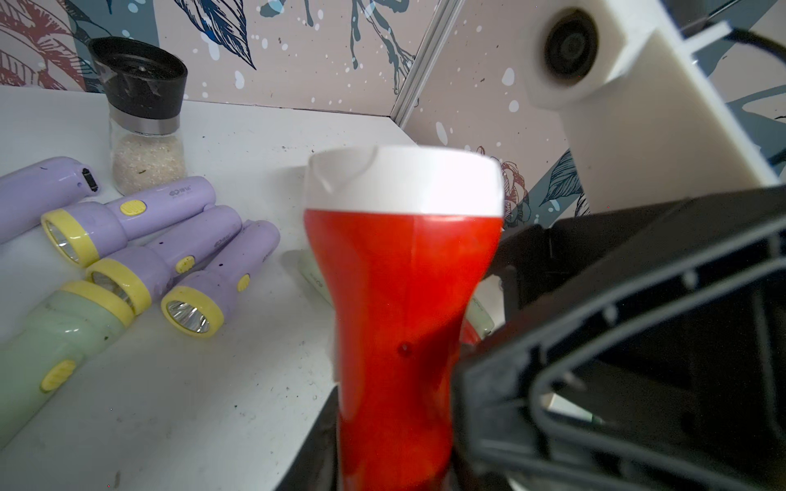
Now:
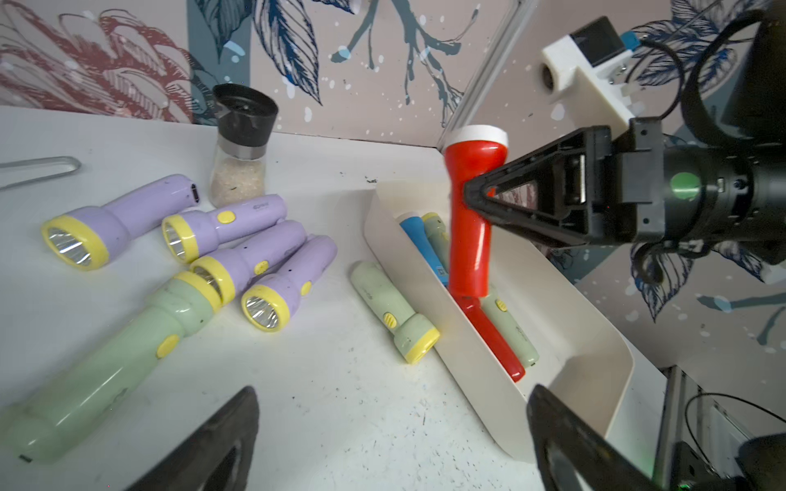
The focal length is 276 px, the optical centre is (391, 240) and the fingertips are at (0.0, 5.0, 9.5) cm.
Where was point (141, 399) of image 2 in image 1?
[31, 443]
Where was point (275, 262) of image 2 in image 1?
[203, 257]
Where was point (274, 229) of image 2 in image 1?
[199, 217]
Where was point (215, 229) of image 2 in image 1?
[119, 223]
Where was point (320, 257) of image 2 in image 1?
[259, 246]
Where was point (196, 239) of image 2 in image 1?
[91, 239]
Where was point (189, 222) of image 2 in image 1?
[79, 218]
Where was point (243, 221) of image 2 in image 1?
[158, 211]
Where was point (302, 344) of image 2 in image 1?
[243, 344]
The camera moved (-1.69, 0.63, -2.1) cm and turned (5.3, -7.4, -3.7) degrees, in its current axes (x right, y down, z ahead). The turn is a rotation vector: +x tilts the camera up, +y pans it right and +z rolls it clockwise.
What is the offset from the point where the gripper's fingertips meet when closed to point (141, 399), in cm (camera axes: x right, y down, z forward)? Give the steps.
Same point in image 1: (31, 443)
Lens distortion: small
Without the rotation = (31, 443) rotated by (-5.3, 7.4, 3.7) degrees = (84, 429)
Disparity in x = 84 − 141 = -57 px
Pixels from centre = 84 − 391 = -307 px
Depth = (focal length × move right − pixels from centre × move ahead) / disparity = (276 × (-1.69) − (-307) × (-2.1)) / (-57) = (-466.44 − 644.7) / (-57) = -1111.14 / (-57) = 19.5 cm
Right of the camera ≈ -17.7 cm
Down from the camera ≈ 10.6 cm
Offset = (right, down, depth) − fingertips = (-17.7, 10.6, 19.5) − (0.0, 5.0, 9.5) = (-17.7, 5.6, 10.0) cm
Would closing now pinch that exact spot? no
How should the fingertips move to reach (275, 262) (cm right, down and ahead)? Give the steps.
Same point in image 1: (203, 257)
Lens distortion: small
Without the rotation = (203, 257) rotated by (-5.3, 7.4, 3.7) degrees = (249, 270)
Disparity in x = 249 − 275 = -26 px
Pixels from centre = 249 − 391 = -142 px
Depth = (focal length × move right − pixels from centre × move ahead) / disparity = (276 × (-1.69) − (-142) × (-2.1)) / (-26) = (-466.44 − 298.2) / (-26) = -764.64 / (-26) = 29.4 cm
Right of the camera = (x − centre x) × depth / focal length = (275 − 391) × 29.4 / 276 = -12.4 cm
Down from the camera = (y − centre y) × depth / focal length = (262 − 240) × 29.4 / 276 = 2.3 cm
Offset = (right, down, depth) − fingertips = (-12.4, 2.3, 29.4) − (0.0, 5.0, 9.5) = (-12.4, -2.7, 19.9) cm
Would closing now pinch that exact spot? no
